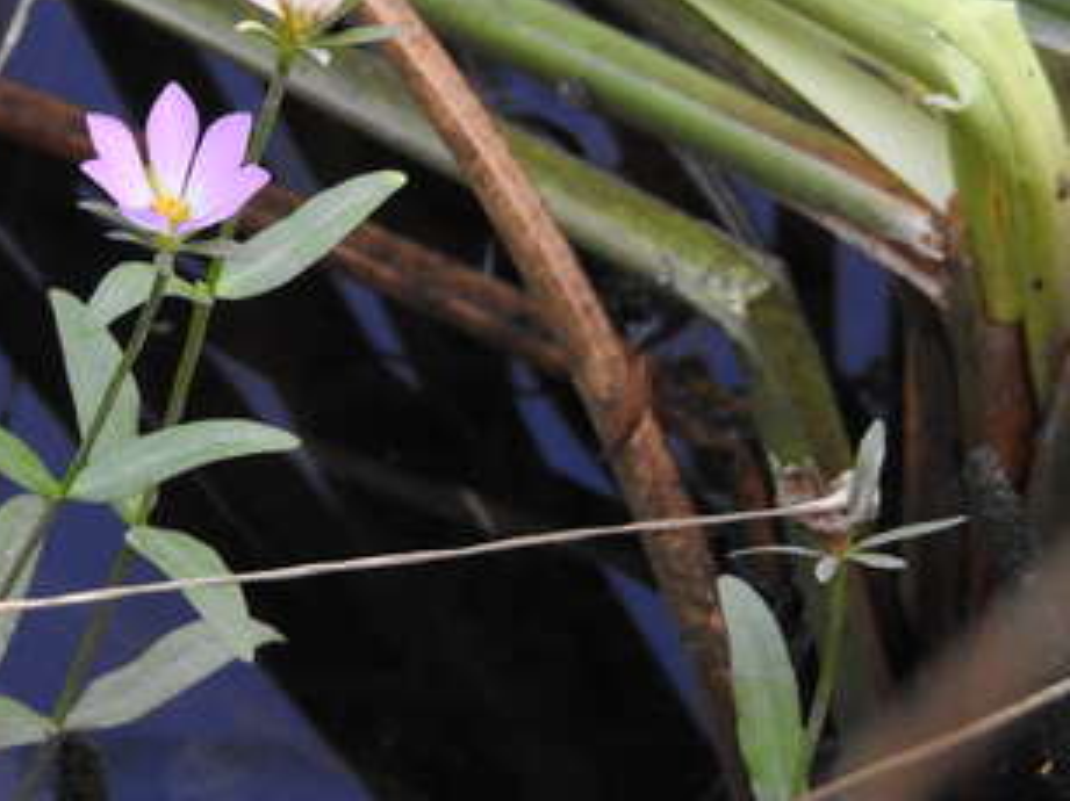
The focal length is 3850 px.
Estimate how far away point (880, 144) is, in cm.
64.8
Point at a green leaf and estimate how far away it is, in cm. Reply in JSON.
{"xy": [176, 454], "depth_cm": 52.9}
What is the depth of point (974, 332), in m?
0.623
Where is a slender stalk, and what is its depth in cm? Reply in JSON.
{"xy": [169, 412], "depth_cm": 52.0}
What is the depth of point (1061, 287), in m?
0.608
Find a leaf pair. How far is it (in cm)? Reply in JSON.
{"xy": [109, 464], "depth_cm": 53.2}
